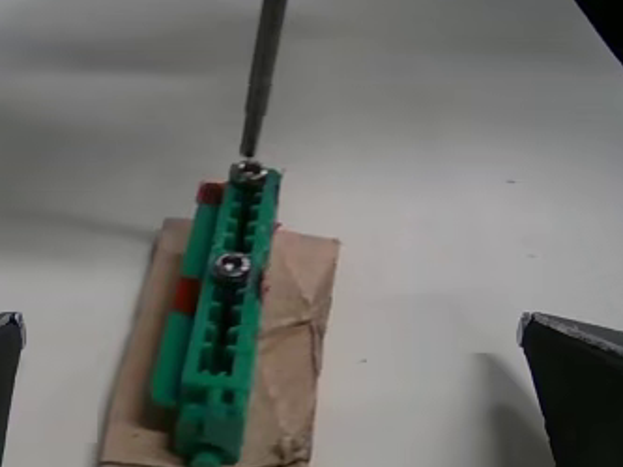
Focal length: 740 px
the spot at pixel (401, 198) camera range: 140 millimeters.
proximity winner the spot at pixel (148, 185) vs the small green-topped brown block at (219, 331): The small green-topped brown block at (219, 331).
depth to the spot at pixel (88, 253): 123 millimeters.
